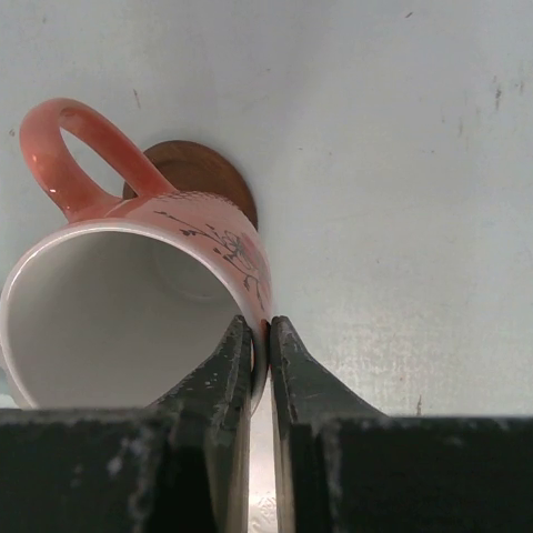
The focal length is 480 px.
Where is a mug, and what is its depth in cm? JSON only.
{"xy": [126, 293], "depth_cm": 19.7}
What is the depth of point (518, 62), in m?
0.205
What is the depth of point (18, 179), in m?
0.334
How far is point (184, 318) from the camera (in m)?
0.215
